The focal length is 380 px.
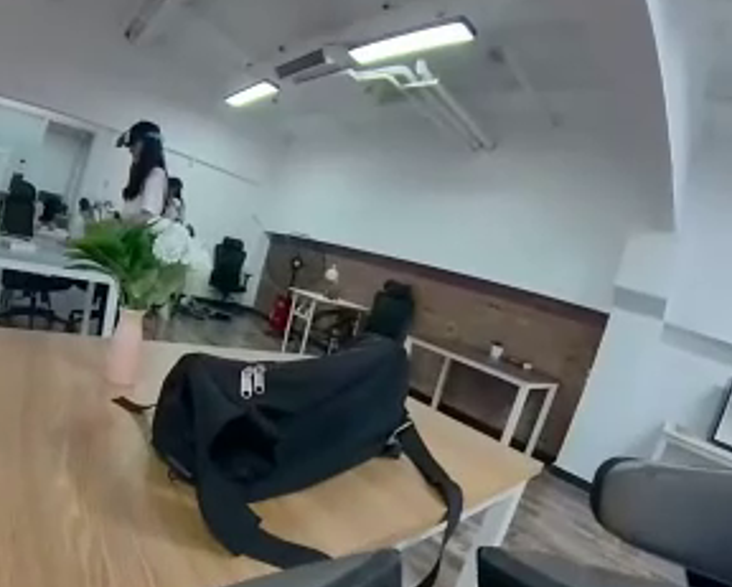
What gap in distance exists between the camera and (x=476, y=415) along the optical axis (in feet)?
10.571

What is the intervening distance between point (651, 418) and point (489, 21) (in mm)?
3281

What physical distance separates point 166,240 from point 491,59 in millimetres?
2903

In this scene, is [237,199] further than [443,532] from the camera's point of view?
Yes

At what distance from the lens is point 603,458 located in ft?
7.825

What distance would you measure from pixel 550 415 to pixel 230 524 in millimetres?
3198

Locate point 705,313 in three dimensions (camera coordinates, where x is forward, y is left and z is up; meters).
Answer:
(2.102, -2.382, -0.045)

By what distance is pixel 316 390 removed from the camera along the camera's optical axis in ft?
1.576

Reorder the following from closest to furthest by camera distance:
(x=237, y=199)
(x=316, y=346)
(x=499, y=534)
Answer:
(x=499, y=534), (x=316, y=346), (x=237, y=199)

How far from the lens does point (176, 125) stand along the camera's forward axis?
17.079 feet

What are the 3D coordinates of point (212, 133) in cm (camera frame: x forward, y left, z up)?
(552.5, 225.1, 235.8)

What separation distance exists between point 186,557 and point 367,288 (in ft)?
13.906

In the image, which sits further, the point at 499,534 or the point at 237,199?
the point at 237,199

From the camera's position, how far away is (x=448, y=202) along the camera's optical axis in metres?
3.926

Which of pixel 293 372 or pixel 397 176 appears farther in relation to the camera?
pixel 397 176

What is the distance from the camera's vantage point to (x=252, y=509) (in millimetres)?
375

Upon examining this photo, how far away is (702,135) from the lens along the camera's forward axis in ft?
7.566

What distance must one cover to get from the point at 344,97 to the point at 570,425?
171.63 inches

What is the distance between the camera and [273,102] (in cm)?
530.8

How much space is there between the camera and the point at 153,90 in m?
4.907

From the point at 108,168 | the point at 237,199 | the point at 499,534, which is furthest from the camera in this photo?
the point at 237,199

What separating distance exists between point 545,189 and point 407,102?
188.5cm

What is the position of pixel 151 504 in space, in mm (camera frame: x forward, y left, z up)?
(338, 228, -204)
